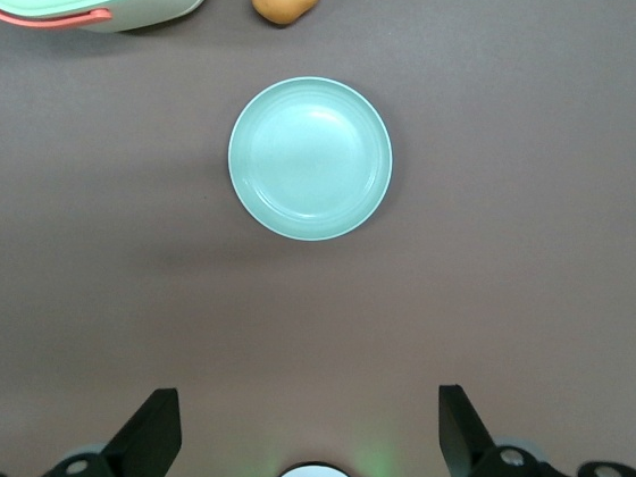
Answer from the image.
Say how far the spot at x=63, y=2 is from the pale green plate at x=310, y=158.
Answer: Approx. 11.1 in.
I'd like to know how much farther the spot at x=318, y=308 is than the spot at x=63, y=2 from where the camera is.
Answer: Approx. 9.7 in.
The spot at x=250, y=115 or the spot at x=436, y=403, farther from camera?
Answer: The spot at x=436, y=403.
